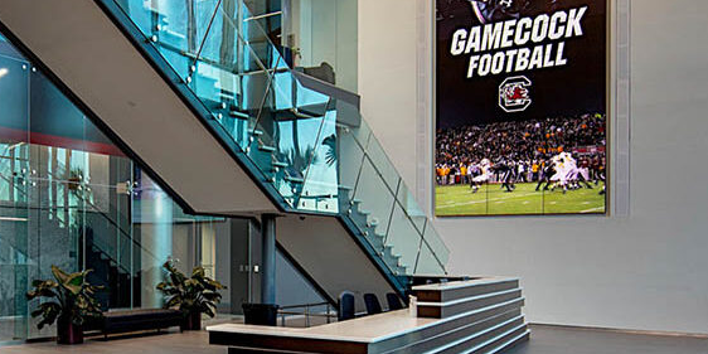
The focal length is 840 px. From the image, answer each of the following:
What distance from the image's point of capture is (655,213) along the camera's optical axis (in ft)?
48.1

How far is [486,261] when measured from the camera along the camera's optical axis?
16.1 m

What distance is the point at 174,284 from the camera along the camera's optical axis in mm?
13617

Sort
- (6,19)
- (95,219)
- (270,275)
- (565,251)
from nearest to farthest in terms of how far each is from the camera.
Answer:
(6,19)
(270,275)
(95,219)
(565,251)

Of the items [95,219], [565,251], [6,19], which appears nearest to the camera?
[6,19]

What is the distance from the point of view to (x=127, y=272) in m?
13.7

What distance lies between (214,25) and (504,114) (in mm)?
8113

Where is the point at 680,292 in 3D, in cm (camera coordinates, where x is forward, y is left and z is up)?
(1442, -515, -189)

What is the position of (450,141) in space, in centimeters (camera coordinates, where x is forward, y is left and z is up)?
(1635, -175, 65)

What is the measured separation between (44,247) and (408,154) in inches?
294

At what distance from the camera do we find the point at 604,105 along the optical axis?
597 inches

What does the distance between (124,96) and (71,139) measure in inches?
182

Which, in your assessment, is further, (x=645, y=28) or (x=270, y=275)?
(x=645, y=28)

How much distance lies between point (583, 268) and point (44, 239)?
912cm

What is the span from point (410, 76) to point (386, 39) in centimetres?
96

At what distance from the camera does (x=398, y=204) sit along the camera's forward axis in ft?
40.9

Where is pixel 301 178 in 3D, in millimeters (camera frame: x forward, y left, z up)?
(9935, 635, -18)

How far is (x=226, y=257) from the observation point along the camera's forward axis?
16.1 m

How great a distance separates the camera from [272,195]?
9.38 m

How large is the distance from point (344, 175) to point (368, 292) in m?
1.84

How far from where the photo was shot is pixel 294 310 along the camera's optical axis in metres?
9.11

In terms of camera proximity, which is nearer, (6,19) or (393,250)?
(6,19)
